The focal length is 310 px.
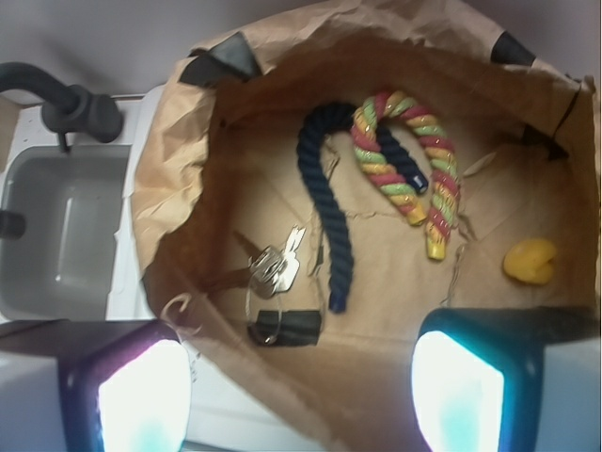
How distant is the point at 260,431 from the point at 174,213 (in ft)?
0.62

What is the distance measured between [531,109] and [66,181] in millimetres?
401

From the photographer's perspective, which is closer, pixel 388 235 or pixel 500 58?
pixel 500 58

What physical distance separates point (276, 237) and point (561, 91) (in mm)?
198

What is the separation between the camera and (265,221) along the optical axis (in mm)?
248

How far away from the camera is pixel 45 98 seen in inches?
9.09

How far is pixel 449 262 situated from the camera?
0.23m

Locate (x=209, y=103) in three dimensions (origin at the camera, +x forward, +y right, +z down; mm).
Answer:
(146, -37, -61)

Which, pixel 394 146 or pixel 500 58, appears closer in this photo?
pixel 500 58

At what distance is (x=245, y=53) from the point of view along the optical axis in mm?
155

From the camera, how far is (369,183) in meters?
0.25

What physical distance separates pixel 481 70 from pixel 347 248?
142mm

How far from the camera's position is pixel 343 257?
226mm

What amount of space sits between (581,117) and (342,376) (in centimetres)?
21.7

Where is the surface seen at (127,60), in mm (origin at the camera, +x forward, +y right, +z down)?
(253, -135, -145)

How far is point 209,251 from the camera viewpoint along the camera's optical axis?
0.25 metres

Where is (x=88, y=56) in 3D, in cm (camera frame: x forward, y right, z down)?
(24.8, -16.8, -14.9)

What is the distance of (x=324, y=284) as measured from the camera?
23.6 cm

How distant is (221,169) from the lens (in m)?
0.26

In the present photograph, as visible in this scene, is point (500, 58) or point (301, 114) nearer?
point (500, 58)

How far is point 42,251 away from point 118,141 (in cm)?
14.0
